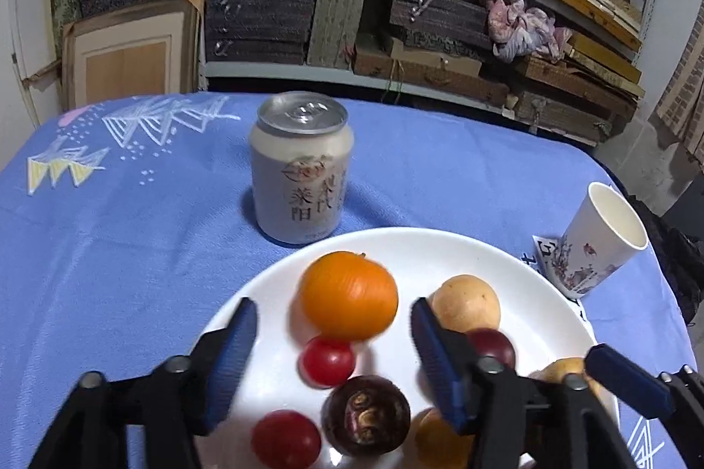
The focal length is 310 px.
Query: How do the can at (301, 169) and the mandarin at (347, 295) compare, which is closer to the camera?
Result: mandarin
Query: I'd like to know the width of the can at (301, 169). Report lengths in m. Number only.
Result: 0.059
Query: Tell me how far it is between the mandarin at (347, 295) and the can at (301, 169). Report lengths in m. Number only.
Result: 0.076
